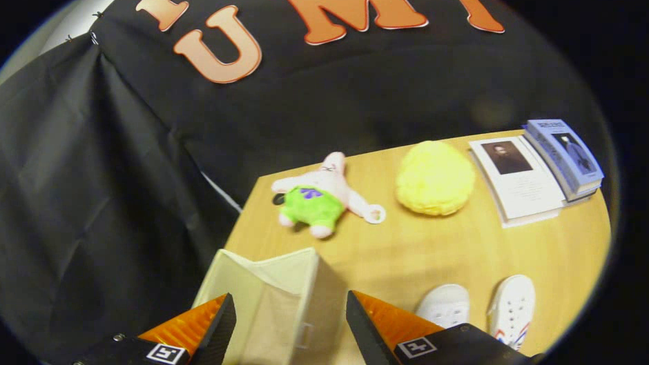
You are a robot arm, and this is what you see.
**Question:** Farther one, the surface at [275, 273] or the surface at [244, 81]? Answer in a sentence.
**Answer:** It would be the surface at [244, 81].

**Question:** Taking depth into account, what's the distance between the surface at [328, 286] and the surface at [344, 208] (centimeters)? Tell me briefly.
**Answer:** 22.6 cm

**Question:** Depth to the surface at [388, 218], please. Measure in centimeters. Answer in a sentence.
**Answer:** The surface at [388, 218] sits about 48.6 cm away.

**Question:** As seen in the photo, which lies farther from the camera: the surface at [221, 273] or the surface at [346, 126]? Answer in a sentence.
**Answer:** The surface at [346, 126] is the more distant one.

